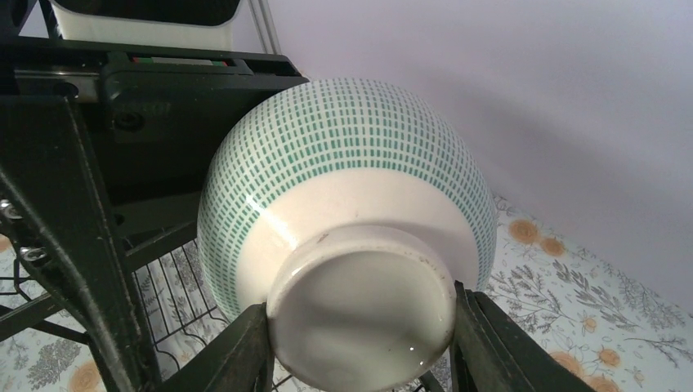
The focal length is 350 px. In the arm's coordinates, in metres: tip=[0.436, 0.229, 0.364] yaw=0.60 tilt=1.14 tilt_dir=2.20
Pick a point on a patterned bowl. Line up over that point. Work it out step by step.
Patterned bowl: at (347, 220)
Spot straight below the gripper: (355, 323)
Gap right in the image: about 0.000 m
Gap up in the image: about 0.017 m
Image right, in the arm's axes = (cos(yaw), sin(yaw)) = (cos(0.60), sin(0.60)) = (0.825, 0.565)
Image up, in the arm's axes = (-sin(yaw), cos(yaw)) = (-0.565, 0.825)
Move = gap right * image right + gap up * image up = 0.000 * (0.825, 0.565) + 0.017 * (-0.565, 0.825) = (-0.010, 0.014) m
Target = tip + move = (0.436, 0.229) + (-0.010, 0.014) = (0.426, 0.243) m
Distance to move = sqrt((-0.010)^2 + 0.014^2) = 0.017 m
Lined up to begin with (within 0.02 m)? 0.017 < 0.02, so yes
